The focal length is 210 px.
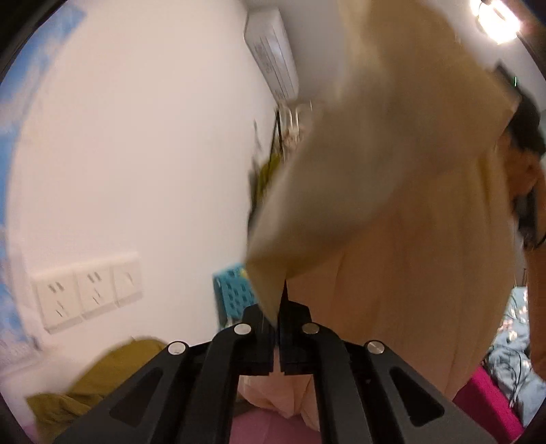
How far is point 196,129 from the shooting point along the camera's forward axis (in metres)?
0.440

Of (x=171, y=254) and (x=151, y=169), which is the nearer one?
(x=151, y=169)

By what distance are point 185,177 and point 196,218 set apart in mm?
103

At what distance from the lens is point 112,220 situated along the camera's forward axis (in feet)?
0.811

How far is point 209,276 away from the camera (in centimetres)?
53.1

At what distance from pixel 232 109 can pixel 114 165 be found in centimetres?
52.4

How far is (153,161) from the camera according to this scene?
1.056ft

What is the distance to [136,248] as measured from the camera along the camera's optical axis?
296 millimetres

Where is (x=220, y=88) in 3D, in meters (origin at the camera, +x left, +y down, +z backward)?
(0.162, -0.452, -0.527)

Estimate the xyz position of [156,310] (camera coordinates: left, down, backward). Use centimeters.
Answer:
(21.4, 14.0, -32.8)

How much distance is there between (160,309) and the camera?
341 millimetres

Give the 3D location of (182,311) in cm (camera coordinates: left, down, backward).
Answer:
(19.4, 16.8, -40.6)

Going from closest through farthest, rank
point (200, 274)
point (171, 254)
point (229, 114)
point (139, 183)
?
1. point (139, 183)
2. point (171, 254)
3. point (200, 274)
4. point (229, 114)

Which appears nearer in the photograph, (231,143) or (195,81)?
(195,81)

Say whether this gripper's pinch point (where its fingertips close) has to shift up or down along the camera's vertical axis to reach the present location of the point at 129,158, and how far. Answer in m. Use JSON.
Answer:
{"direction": "up", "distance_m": 0.157}

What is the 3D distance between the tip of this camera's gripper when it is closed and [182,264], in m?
0.350

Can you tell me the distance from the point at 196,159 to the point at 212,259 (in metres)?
0.264

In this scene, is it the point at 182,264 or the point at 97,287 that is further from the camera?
the point at 182,264

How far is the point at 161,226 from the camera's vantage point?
1.172 feet

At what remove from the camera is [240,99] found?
691mm

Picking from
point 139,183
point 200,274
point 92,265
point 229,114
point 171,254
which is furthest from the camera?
point 229,114

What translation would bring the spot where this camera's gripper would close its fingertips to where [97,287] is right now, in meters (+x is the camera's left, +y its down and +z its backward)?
(0.245, 0.040, -0.082)

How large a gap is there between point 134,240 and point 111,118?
20.2 cm

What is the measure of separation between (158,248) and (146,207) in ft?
0.260

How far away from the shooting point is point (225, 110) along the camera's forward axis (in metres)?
0.582

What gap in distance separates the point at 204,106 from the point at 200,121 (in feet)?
0.173
